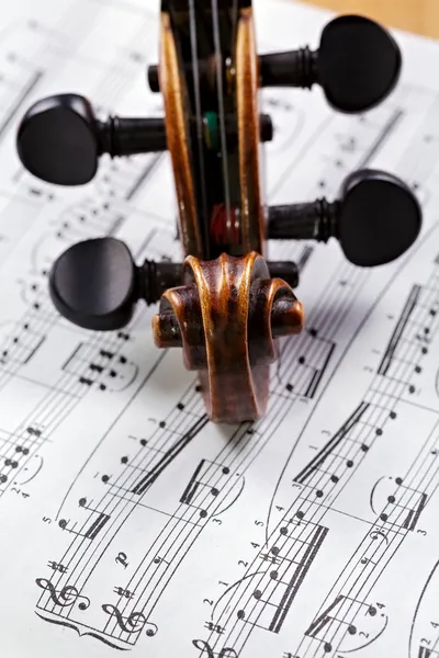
> What is the Euclidean distance between the spot at (88, 58) and the tuning peg seen at (356, 218)?
Close to 150mm.
> What is the Euclidean distance between the violin scroll seen at (229, 329) and the spot at (31, 222)?
Close to 138mm.
> What is the Euclidean distance between the spot at (220, 469) and the black tuning peg seen at (87, 137)?
Close to 106mm.
> Which one is closer to the lens, the violin scroll seen at (229, 329) or the spot at (31, 222), in this image?
That's the violin scroll seen at (229, 329).
> what depth is the black tuning peg seen at (87, 137) at
Looks like 499mm.
> how far away is the tuning peg seen at (356, 218) from the camera in this shot
Roughly 496mm from the viewpoint.
